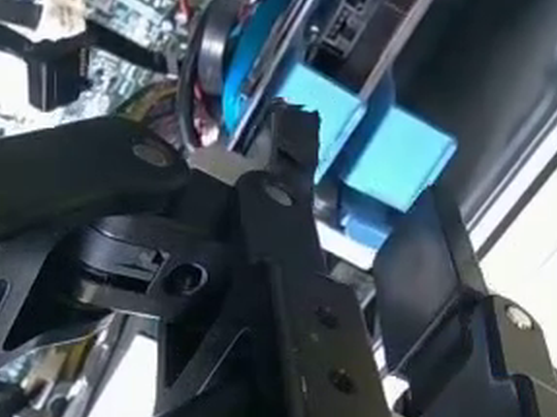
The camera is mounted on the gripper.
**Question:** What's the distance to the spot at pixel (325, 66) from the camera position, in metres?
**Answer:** 0.194 metres

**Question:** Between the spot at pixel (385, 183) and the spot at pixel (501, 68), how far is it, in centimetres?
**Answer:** 6.7 centimetres

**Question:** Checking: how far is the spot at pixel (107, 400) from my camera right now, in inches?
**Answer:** 9.8 inches

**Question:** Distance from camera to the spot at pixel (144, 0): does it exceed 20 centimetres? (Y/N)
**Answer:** Y

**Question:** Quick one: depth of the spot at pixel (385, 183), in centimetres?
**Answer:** 21.2 centimetres

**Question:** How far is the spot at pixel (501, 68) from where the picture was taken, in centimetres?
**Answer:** 24.6 centimetres

